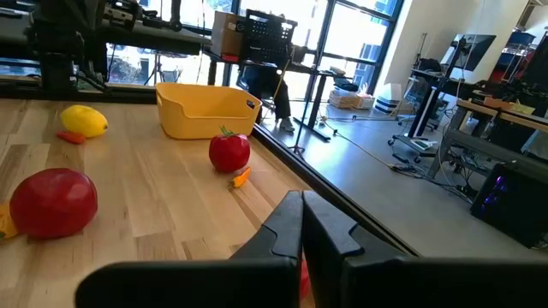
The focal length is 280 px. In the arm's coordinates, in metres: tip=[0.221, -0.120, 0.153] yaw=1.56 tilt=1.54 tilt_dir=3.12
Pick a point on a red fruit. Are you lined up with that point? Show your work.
Red fruit: pixel (54, 198)
Going straight down, the gripper lands: below the picture
Gap right in the picture: about -0.195 m
Gap up in the picture: about 0.122 m
Picture right, in the arm's axes = (cos(yaw), sin(yaw)) = (cos(1.56), sin(1.56)) = (0.011, 1.000)
Picture up, in the arm's axes = (-sin(yaw), cos(yaw)) = (-1.000, 0.011)
Move = gap right * picture right + gap up * picture up = -0.195 * (0.011, 1.000) + 0.122 * (-1.000, 0.011) = (-0.124, -0.194) m
Goal = tip + move = (0.221, -0.120) + (-0.124, -0.194) = (0.097, -0.314) m
Distance to move = sqrt((-0.124)^2 + (-0.194)^2) = 0.230 m
Lined up (within 0.02 m)? 0.230 >= 0.02, so no
